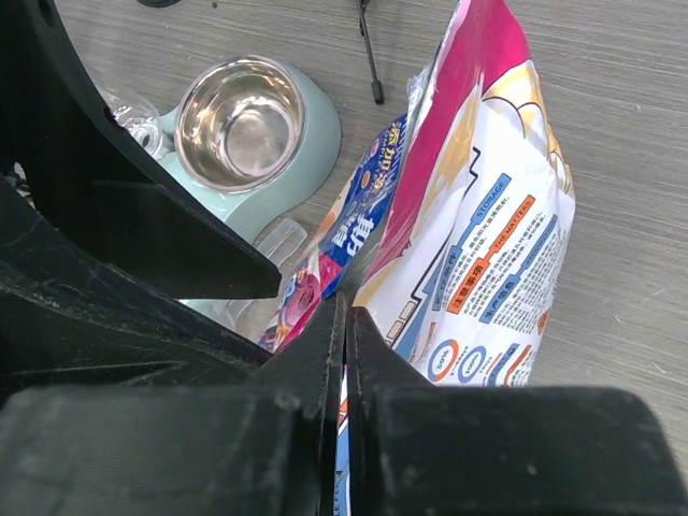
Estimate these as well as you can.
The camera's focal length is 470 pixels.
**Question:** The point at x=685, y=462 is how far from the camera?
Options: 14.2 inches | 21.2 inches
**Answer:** 14.2 inches

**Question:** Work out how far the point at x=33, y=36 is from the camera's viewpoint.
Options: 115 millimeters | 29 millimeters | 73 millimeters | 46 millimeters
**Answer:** 115 millimeters

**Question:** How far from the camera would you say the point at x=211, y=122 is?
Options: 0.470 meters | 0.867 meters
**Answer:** 0.470 meters

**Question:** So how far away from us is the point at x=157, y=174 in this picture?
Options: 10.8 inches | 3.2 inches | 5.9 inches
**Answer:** 5.9 inches

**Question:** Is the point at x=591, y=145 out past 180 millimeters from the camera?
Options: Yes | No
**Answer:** Yes

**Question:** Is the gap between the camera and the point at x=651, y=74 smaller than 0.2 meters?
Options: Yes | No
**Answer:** No

